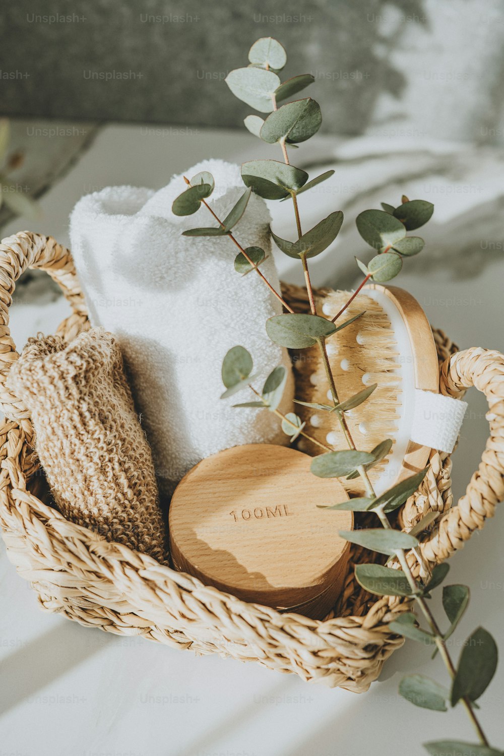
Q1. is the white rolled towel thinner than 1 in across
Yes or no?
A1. no

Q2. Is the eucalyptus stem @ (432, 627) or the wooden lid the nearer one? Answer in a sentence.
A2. In this photo, of the eucalyptus stem @ (432, 627) and the wooden lid, the one closer to the camera is the eucalyptus stem.

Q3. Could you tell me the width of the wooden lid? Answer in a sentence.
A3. The true width of the wooden lid is 3.2 in.

